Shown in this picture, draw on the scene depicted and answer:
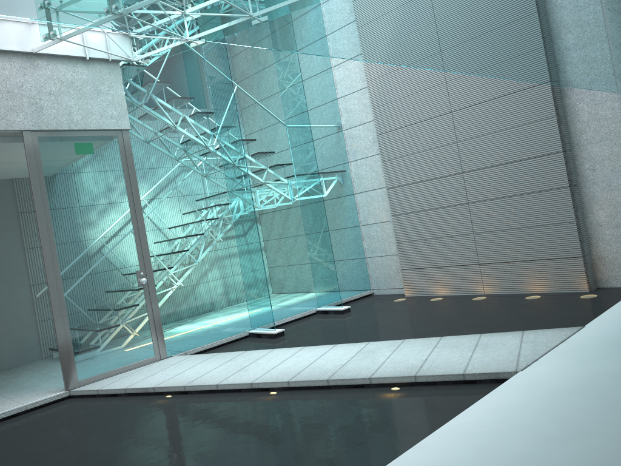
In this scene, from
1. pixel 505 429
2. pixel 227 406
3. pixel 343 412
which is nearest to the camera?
pixel 505 429

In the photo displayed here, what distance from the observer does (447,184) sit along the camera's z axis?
5543 millimetres

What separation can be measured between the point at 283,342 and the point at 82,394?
167 centimetres

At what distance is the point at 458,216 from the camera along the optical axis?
5.49m

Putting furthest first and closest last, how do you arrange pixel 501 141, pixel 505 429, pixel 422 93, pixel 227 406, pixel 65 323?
pixel 422 93, pixel 501 141, pixel 65 323, pixel 227 406, pixel 505 429

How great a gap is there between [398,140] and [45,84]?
3.49 metres

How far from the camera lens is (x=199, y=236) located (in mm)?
5126

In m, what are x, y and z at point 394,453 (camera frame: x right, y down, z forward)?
(0.35, 1.00, 2.24)

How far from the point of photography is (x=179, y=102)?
517 cm

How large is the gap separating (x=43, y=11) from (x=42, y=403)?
351cm

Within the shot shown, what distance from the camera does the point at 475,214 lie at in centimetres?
536

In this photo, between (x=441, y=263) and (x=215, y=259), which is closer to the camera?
(x=215, y=259)

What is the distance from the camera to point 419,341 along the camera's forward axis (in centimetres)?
375

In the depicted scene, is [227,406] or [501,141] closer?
[227,406]

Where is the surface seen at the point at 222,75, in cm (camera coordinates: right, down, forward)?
(-85, -135, 524)

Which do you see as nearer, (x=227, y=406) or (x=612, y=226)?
(x=227, y=406)

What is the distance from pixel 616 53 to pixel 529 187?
131 cm

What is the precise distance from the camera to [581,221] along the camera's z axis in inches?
186

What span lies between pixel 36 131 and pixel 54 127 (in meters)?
0.14

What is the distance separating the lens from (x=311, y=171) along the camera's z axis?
19.2 ft

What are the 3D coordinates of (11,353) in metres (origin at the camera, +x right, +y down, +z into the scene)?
(-3.16, 1.47, 5.68)

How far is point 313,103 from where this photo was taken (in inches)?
253

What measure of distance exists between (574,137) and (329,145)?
273 centimetres
